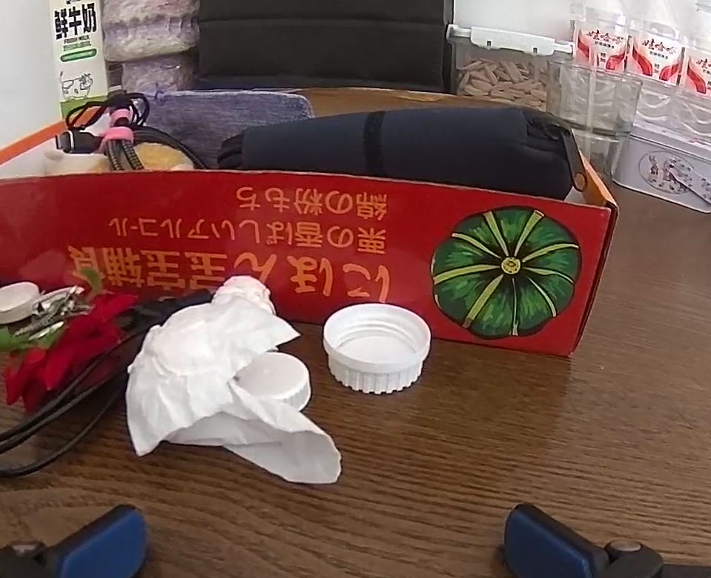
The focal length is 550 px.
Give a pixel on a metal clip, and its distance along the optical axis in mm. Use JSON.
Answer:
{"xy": [52, 311], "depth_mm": 183}

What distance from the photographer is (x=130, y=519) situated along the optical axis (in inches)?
4.34

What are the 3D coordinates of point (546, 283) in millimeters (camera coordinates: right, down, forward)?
(77, -4, 214)

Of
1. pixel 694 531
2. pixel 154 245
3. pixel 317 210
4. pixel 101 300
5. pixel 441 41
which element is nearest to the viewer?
pixel 694 531

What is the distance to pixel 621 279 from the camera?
0.309 m

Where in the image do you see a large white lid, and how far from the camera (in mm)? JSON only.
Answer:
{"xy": [375, 346], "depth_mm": 209}

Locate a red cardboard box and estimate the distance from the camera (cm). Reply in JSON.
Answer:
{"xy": [295, 248], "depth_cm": 22.4}

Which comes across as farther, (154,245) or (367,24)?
(367,24)

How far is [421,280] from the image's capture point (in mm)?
223

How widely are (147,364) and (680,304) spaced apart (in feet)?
0.935

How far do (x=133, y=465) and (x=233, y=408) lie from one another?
0.146ft

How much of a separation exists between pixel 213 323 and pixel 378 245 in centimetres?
7.3

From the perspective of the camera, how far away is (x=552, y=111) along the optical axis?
0.485m

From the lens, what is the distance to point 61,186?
0.224 m

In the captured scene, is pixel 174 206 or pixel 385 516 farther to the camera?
pixel 174 206

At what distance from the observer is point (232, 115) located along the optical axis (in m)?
0.287

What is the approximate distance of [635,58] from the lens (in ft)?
1.620

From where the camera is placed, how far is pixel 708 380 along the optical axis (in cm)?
22.3

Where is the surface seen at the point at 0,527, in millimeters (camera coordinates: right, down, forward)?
(-116, 73, 139)

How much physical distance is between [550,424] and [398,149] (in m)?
0.116
